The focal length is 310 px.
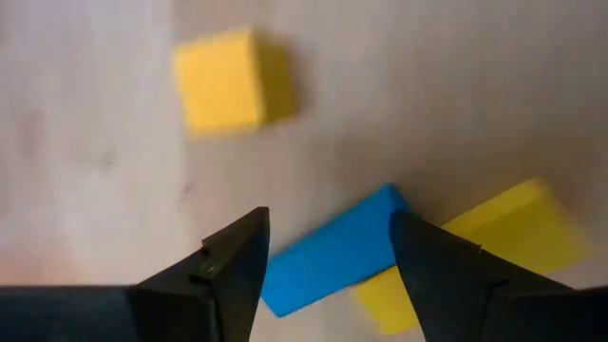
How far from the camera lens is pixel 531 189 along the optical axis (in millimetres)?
92

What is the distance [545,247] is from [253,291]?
0.289ft

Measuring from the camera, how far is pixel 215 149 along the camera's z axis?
13.4 centimetres

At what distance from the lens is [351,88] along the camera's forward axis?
0.11 m

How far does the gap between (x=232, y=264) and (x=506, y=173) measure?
9.1cm

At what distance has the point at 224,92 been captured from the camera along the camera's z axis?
0.09 meters

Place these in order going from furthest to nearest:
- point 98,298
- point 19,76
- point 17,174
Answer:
point 17,174 → point 19,76 → point 98,298

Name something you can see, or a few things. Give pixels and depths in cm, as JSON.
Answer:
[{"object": "blue block", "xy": [332, 256], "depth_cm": 11.7}, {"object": "yellow block", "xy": [494, 237], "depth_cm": 9.6}]

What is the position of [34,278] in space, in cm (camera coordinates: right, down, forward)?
(-19.2, 7.4, 21.5)

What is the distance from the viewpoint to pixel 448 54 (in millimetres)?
96

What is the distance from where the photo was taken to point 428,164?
0.11m

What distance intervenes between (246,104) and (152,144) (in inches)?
3.02

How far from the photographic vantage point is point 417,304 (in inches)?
3.70

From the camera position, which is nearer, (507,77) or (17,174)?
(507,77)

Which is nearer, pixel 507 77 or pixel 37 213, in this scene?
pixel 507 77

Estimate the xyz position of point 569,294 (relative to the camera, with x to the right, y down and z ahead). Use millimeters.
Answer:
(39, 18, 45)

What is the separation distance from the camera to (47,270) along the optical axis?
0.21m

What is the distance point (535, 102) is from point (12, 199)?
281 mm
